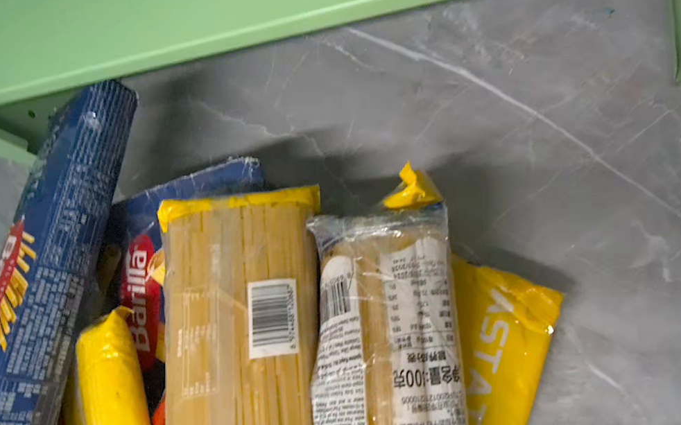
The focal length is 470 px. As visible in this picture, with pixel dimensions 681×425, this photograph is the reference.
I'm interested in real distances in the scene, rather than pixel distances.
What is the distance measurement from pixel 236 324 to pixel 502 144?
0.198m

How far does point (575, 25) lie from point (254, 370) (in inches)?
11.31

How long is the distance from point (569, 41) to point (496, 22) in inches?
2.15

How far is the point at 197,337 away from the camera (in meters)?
0.247

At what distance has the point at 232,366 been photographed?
0.237m

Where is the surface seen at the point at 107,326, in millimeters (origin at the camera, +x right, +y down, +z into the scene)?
(-131, 64, 290)

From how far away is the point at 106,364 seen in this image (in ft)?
0.940

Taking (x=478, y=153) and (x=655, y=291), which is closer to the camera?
(x=655, y=291)

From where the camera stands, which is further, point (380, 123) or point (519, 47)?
point (380, 123)

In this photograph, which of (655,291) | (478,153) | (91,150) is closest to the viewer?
(655,291)

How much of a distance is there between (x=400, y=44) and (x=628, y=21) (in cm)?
16.0

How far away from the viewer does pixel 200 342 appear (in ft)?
0.804

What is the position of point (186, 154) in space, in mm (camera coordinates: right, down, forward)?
(-129, -44, 446)

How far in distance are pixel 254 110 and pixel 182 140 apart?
76 millimetres

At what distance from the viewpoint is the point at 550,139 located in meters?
0.294

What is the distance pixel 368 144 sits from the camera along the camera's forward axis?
1.180 feet

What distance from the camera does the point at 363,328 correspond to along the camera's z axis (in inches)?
8.96

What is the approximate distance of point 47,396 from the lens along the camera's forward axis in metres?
0.281

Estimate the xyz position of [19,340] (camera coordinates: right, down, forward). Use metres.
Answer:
(-0.172, 0.068, 0.282)

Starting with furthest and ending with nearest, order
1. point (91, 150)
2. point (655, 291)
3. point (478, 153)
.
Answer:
point (91, 150) → point (478, 153) → point (655, 291)

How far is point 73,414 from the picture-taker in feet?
1.003

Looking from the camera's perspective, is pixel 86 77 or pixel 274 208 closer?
pixel 274 208

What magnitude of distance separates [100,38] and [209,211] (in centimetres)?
11.9
